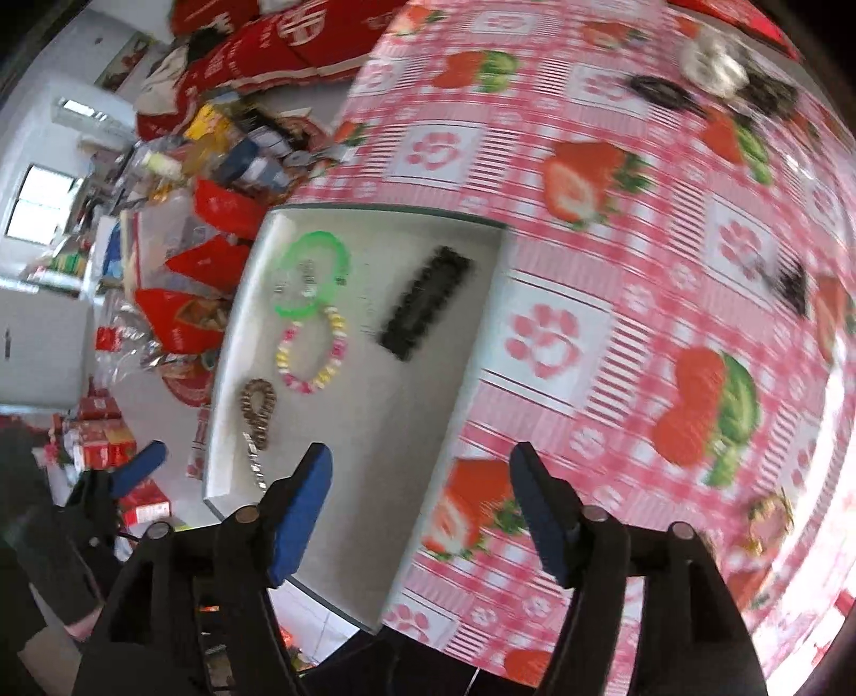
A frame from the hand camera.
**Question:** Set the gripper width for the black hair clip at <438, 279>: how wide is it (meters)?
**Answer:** approx. 0.025 m

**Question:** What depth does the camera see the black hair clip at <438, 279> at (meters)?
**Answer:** approx. 0.210 m

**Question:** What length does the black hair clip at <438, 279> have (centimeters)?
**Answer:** approx. 7.9 cm

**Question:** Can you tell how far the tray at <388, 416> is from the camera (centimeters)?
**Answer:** approx. 22.3 cm

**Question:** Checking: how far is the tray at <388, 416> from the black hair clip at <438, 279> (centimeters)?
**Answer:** approx. 9.8 cm

